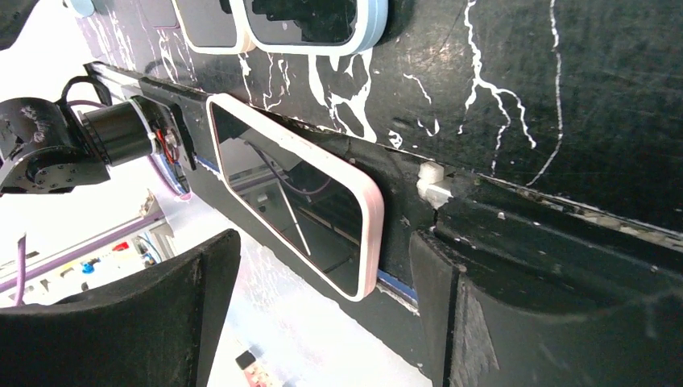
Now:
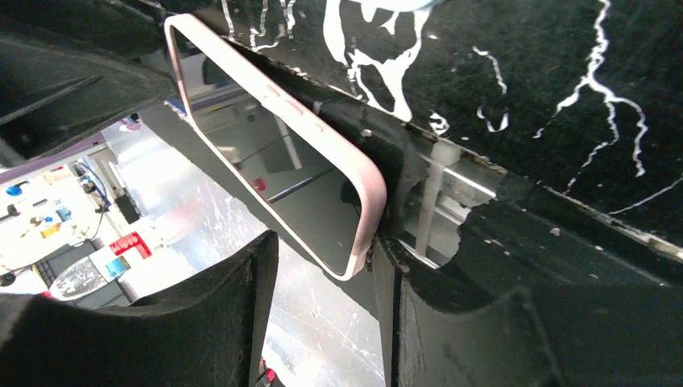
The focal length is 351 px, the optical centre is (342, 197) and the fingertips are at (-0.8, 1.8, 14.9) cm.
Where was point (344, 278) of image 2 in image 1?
[356, 298]
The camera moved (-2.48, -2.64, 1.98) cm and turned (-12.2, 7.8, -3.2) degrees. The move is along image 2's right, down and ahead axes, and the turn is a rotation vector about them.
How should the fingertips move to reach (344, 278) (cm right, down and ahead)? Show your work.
Match in image 1: (356, 298)
Lens distortion: small
Without the rotation = (356, 298) rotated by (12.2, -7.8, 3.2) degrees = (305, 220)
Shift in y = 220 - 278 = -58 px
Pixels from centre = 220 - 197 = 23 px
Depth = (focal length × move down - pixels from centre × move ahead) / shift = (351 × (-2.64) - 23 × 1.98) / (-58) = (-926.64 - 45.54) / (-58) = -972.18 / (-58) = 16.8 cm
Right of the camera = (x - centre x) × depth / focal length = (344 - 342) × 16.8 / 351 = 0.1 cm
Down from the camera = (y - centre y) × depth / focal length = (278 - 197) × 16.8 / 351 = 3.9 cm
From the fingertips = (right, down, depth) - fingertips = (0.1, 3.9, 16.8) - (-0.8, 1.8, 14.9) = (0.9, 2.1, 1.9) cm
Is that point where the fingertips would close? no
